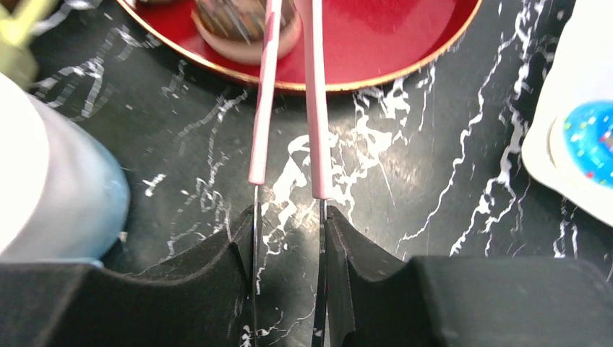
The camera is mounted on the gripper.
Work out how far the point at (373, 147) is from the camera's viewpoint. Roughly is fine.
221 mm.

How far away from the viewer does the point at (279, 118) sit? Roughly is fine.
216 mm.

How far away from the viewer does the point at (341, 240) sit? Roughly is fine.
98 mm.

